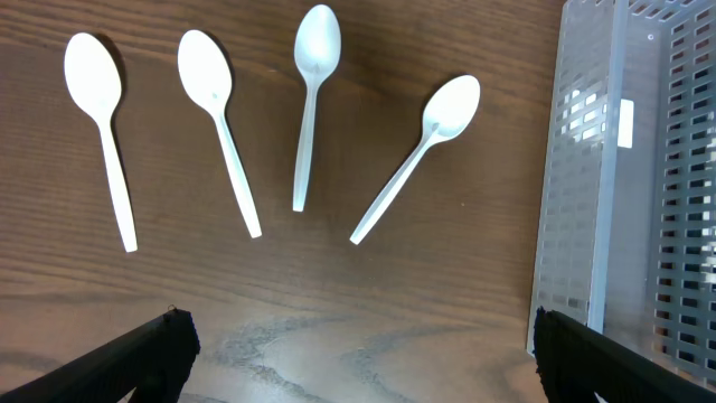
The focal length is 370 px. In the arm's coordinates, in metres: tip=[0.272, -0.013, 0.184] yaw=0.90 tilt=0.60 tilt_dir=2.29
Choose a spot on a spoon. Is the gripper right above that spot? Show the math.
Spoon: at (451, 108)
Going straight down, the gripper lands at: (330, 277)
Offset right in the picture ≈ 0.098 m
Offset up in the picture ≈ 0.140 m
Picture right, in the arm's axes = (cos(yaw), sin(yaw)) = (cos(0.90), sin(0.90)) = (0.622, 0.783)
Picture up, in the arm's axes = (-sin(yaw), cos(yaw)) = (-0.783, 0.622)
Move = offset right × picture right + offset up × picture up = 0.098 × (0.622, 0.783) + 0.140 × (-0.783, 0.622) = (-0.049, 0.164) m
Target = tip + move = (0.272, -0.013) + (-0.049, 0.164) = (0.223, 0.151) m
Length of the move = √((-0.049)² + 0.164²) = 0.171 m
Lined up (within 0.02 m)? 0.171 ≥ 0.02, so no
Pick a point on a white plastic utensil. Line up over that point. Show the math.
White plastic utensil: at (91, 67)
Going straight down, the gripper lands at: (330, 277)
Offset right in the picture ≈ -0.188 m
Offset up in the picture ≈ 0.160 m
Picture right, in the arm's axes = (cos(yaw), sin(yaw)) = (cos(0.90), sin(0.90)) = (0.622, 0.783)
Picture up, in the arm's axes = (-sin(yaw), cos(yaw)) = (-0.783, 0.622)
Move = offset right × picture right + offset up × picture up = -0.188 × (0.622, 0.783) + 0.160 × (-0.783, 0.622) = (-0.242, -0.048) m
Target = tip + move = (0.272, -0.013) + (-0.242, -0.048) = (0.030, -0.061) m
Length of the move = √((-0.242)² + (-0.048)²) = 0.247 m
Lined up before the move (within 0.02 m)? 0.247 ≥ 0.02, so no
